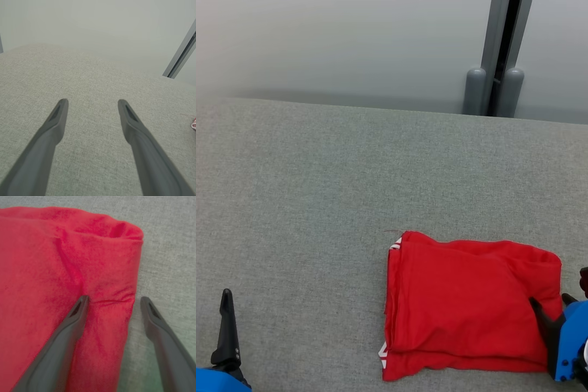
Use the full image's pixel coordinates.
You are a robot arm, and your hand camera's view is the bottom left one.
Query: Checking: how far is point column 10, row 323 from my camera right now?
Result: 10.7 centimeters
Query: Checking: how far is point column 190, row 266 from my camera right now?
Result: 9.2 centimeters
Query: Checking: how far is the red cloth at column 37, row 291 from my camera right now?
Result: 10.6 centimeters
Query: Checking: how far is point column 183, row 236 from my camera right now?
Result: 10.1 centimeters
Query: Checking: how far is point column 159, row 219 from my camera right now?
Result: 11.1 centimeters
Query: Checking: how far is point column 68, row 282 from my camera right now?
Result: 10.4 centimeters
